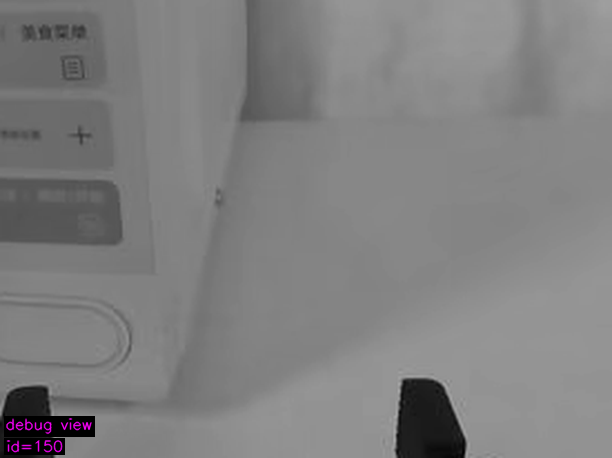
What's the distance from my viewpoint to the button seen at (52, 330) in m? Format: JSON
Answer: {"value_m": 0.285}
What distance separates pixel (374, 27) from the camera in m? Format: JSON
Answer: {"value_m": 0.583}
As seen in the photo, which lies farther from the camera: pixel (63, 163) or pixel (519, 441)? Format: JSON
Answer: {"value": "pixel (519, 441)"}
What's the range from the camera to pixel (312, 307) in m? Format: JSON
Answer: {"value_m": 0.372}
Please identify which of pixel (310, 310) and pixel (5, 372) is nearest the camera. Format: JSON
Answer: {"value": "pixel (5, 372)"}
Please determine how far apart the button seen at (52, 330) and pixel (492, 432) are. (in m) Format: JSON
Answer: {"value_m": 0.152}
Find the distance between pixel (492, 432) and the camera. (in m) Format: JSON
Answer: {"value_m": 0.316}
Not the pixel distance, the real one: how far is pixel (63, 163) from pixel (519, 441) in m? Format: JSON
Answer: {"value_m": 0.177}
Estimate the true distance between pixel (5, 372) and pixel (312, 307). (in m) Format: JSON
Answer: {"value_m": 0.130}
